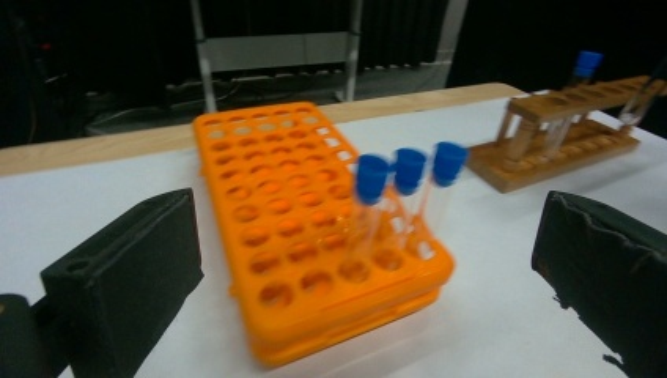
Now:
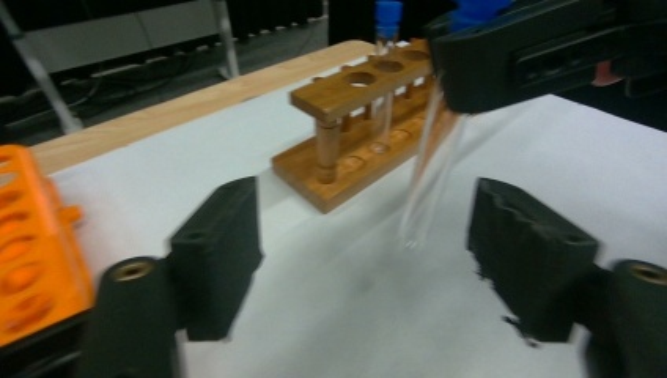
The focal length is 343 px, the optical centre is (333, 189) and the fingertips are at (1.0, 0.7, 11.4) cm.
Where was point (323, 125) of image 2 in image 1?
[528, 126]
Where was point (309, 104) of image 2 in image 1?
[524, 109]
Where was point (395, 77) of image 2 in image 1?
[583, 105]
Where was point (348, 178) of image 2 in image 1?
[522, 173]
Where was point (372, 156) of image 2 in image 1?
[539, 163]
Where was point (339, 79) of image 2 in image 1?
[542, 99]
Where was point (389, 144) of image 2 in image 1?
[553, 158]
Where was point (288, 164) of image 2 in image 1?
[476, 155]
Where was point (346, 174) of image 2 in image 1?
[520, 170]
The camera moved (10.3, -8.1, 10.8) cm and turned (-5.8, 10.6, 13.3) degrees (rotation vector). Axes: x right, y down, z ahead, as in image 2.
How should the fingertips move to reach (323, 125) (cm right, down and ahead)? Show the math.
Same point in image 1: (528, 126)
Lens distortion: small
Without the rotation = (528, 126) rotated by (5.8, -10.6, -13.3) degrees = (434, 62)
Disparity in x = 434 - 323 = 111 px
Pixels from centre = 434 - 333 = 101 px
Depth = (focal length * move right - pixels from centre * move ahead) / disparity = (343 * 10.3 - 101 * 10.8) / 111 = (3532.9 - 1090.8) / 111 = 2442.1 / 111 = 22.0 cm
Right of the camera = (x - centre x) * depth / focal length = (323 - 333) * 22.0 / 343 = -0.6 cm
Down from the camera = (y - centre y) * depth / focal length = (125 - 189) * 22.0 / 343 = -4.1 cm
From the fingertips = (right, down, depth) - fingertips = (-0.6, -4.1, 22.0) - (1.0, 0.7, 11.4) = (-1.6, -4.8, 10.6) cm
If I closed now, would that point be between the fingertips? no
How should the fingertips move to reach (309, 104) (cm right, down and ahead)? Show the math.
Same point in image 1: (524, 109)
Lens distortion: small
Without the rotation = (524, 109) rotated by (5.8, -10.6, -13.3) degrees = (427, 46)
Disparity in x = 427 - 309 = 118 px
Pixels from centre = 427 - 333 = 94 px
Depth = (focal length * move right - pixels from centre * move ahead) / disparity = (343 * 10.3 - 94 * 10.8) / 118 = (3532.9 - 1015.2) / 118 = 2517.7 / 118 = 21.3 cm
Right of the camera = (x - centre x) * depth / focal length = (309 - 333) * 21.3 / 343 = -1.5 cm
Down from the camera = (y - centre y) * depth / focal length = (104 - 189) * 21.3 / 343 = -5.3 cm
From the fingertips = (right, down, depth) - fingertips = (-1.5, -5.3, 21.3) - (1.0, 0.7, 11.4) = (-2.5, -6.0, 9.9) cm
If I closed now, would that point be between the fingertips? no
